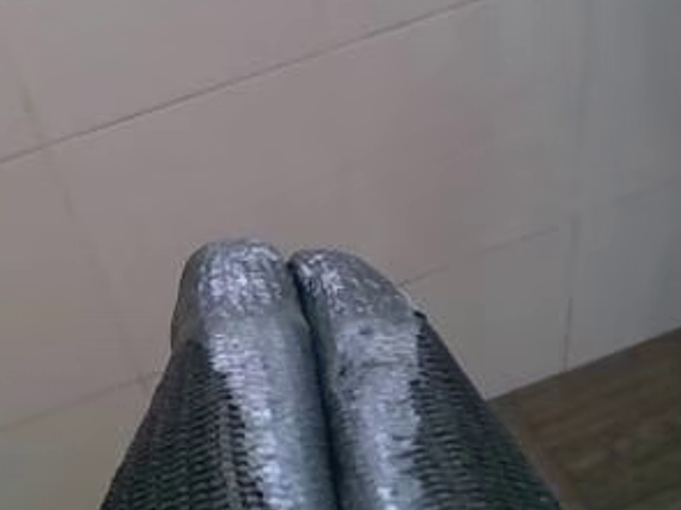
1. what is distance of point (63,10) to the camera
Roughly 20.2 inches
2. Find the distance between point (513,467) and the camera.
Roughly 2.7 inches
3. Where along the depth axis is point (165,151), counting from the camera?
Roughly 23.9 inches
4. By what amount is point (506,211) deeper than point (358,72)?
Roughly 6.2 inches
